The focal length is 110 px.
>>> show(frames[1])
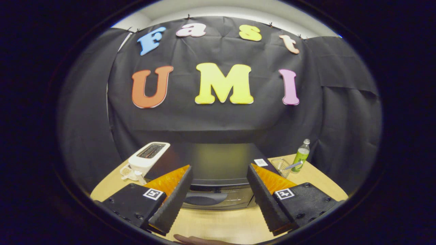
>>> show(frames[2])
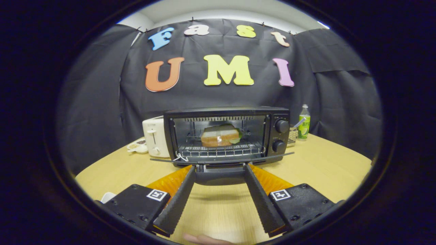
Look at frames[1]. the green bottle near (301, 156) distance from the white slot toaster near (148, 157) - 64 centimetres
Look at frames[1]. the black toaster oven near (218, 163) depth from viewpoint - 28 centimetres
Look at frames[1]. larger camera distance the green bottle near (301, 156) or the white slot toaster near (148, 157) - the green bottle
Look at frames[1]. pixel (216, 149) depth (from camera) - 37 centimetres
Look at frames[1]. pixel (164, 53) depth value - 55 centimetres
